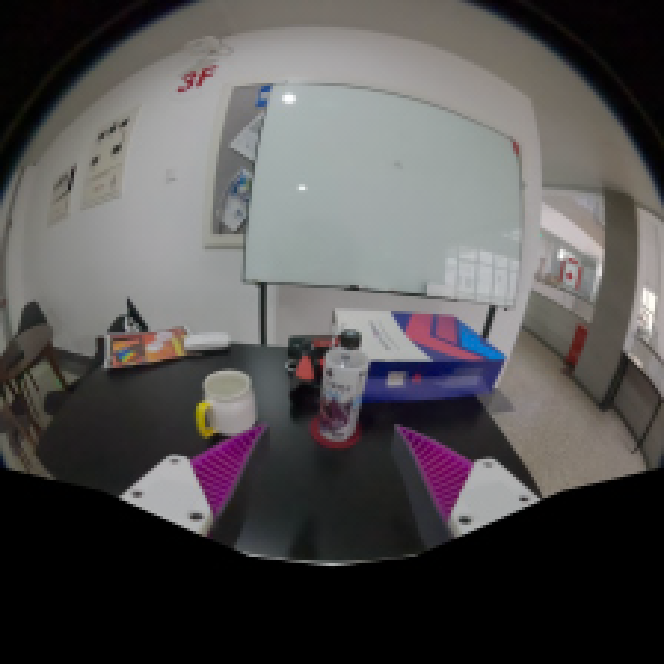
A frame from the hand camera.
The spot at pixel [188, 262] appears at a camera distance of 1.29m.
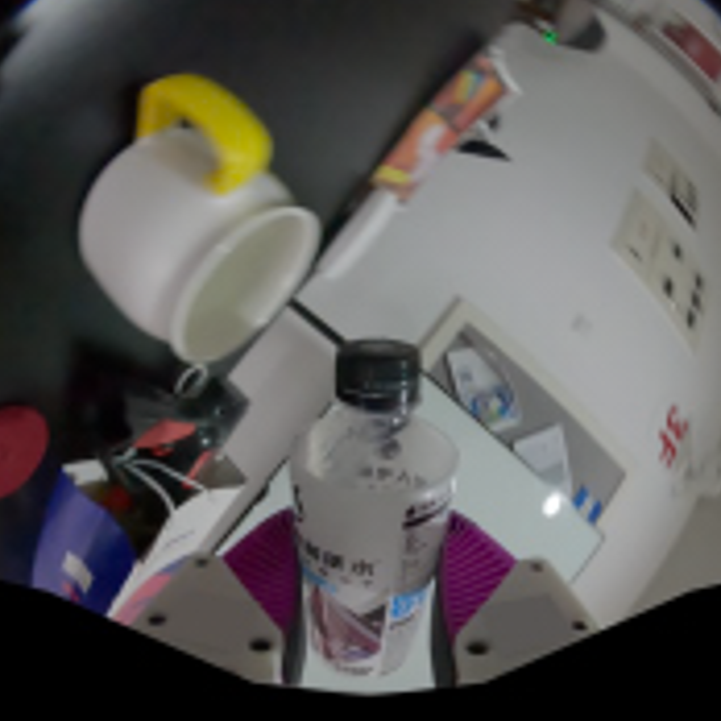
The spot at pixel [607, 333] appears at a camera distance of 1.23m.
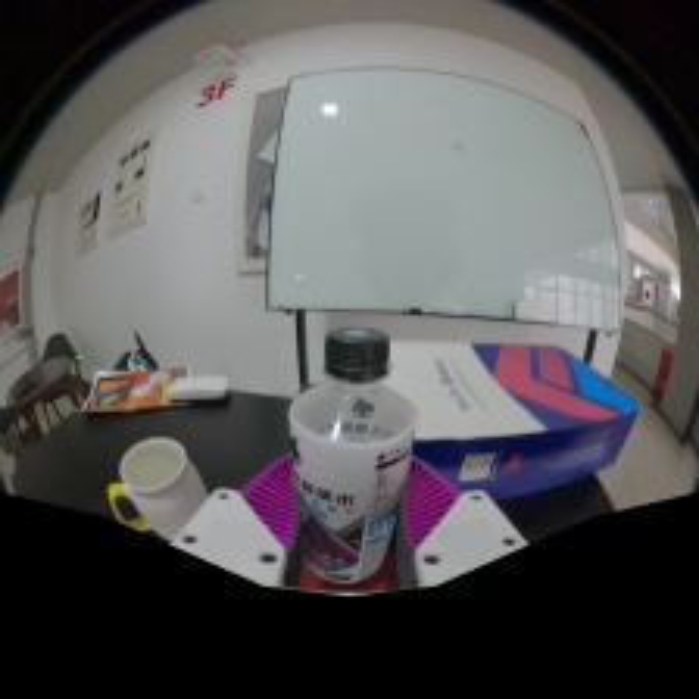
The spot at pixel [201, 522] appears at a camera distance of 0.07m.
